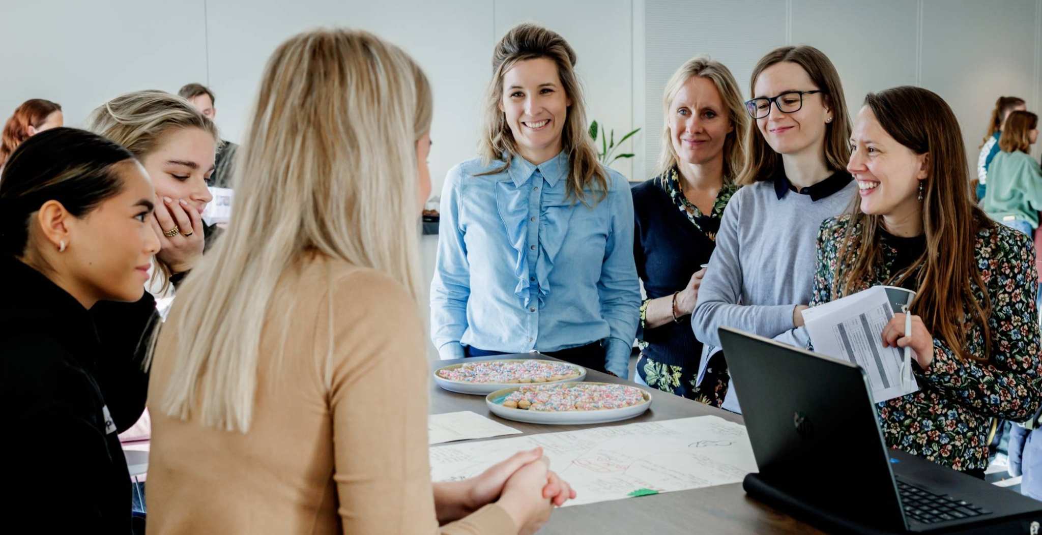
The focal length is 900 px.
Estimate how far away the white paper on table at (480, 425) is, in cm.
164.8
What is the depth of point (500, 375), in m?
1.915
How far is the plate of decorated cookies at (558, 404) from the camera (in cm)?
172.4
